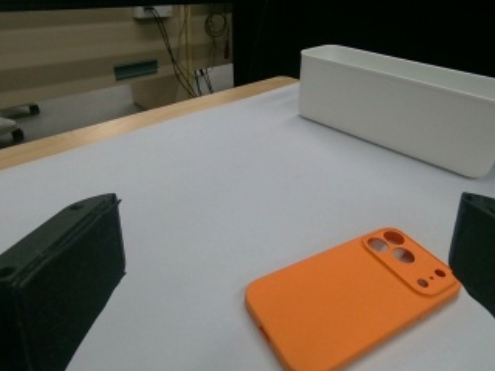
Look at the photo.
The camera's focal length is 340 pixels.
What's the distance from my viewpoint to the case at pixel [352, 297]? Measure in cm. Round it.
About 23 centimeters.
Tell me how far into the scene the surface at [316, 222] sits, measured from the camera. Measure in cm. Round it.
About 31 centimeters.
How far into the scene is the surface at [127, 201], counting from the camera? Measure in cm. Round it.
About 32 centimeters.
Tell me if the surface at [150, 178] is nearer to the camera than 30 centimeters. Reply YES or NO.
NO.
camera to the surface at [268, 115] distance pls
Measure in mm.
About 517 millimeters.
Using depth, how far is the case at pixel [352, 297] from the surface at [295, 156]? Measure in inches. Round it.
About 9 inches.
